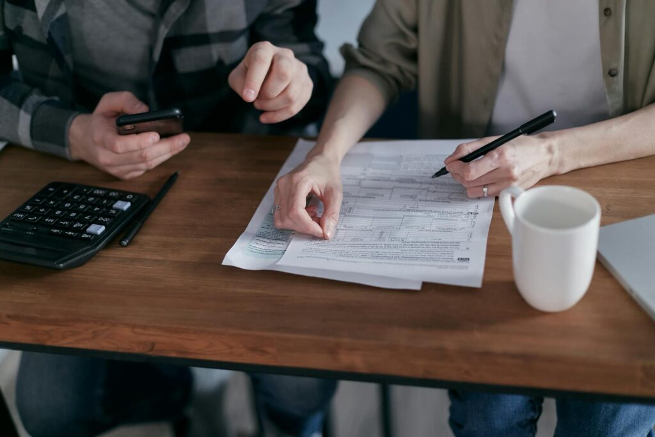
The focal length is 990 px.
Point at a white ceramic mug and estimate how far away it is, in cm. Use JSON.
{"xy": [552, 243], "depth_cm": 82.9}
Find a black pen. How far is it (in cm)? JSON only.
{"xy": [507, 138], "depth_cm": 101.2}
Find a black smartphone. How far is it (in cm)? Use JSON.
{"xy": [151, 122], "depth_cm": 111.2}
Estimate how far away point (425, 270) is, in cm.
92.8
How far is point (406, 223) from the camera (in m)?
1.002
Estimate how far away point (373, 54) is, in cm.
125.5
